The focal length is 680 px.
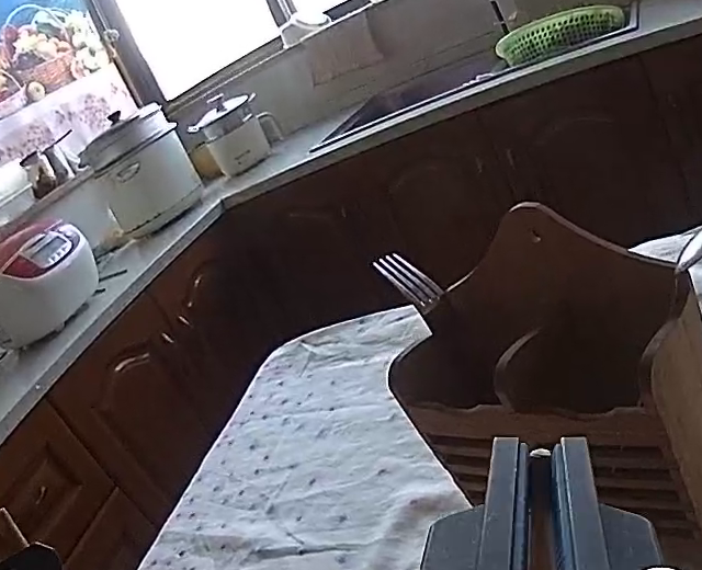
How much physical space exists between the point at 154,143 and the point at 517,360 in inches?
61.69

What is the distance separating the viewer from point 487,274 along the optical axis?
0.336m

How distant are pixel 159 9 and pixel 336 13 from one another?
762 mm

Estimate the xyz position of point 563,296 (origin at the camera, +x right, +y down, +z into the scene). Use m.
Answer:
(0.100, 0.006, 0.308)

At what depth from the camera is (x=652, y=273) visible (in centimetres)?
27.6

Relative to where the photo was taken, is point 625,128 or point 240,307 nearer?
point 625,128

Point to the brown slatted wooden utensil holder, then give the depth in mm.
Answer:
[582,374], 290 mm

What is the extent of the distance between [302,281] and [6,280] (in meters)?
0.751

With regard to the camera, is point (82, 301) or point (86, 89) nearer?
point (82, 301)

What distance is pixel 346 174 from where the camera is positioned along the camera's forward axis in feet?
5.019

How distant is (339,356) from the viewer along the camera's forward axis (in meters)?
0.691

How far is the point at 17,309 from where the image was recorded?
4.203 feet

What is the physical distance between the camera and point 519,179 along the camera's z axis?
1399mm

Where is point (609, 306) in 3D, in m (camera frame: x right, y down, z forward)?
(0.118, 0.010, 0.293)

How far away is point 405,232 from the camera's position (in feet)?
5.091

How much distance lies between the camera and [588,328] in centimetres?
30.0

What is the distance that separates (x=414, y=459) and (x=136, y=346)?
39.37 inches
